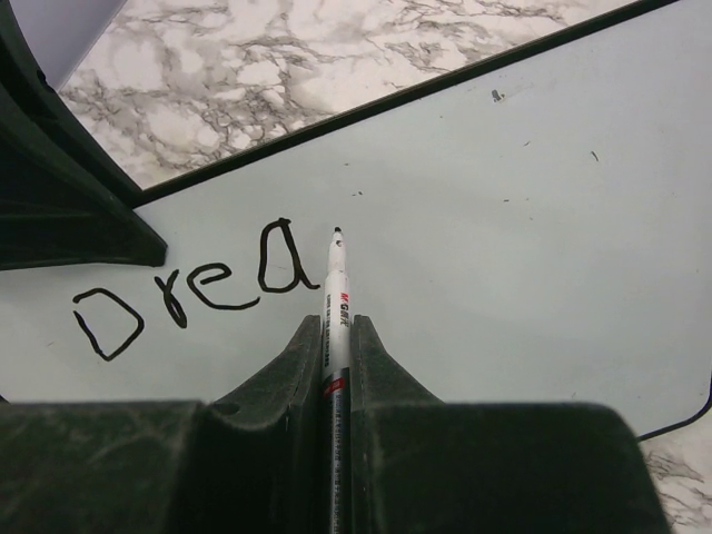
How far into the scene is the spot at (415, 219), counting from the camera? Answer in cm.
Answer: Approx. 21.7 centimetres
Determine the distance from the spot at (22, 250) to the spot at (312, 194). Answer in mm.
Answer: Approx. 123 millimetres
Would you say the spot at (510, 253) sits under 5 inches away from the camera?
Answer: No
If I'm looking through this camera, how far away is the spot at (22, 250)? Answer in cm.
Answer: Approx. 17.9 centimetres
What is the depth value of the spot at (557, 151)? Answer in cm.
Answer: Approx. 21.0 centimetres
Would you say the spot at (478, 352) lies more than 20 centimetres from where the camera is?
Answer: Yes
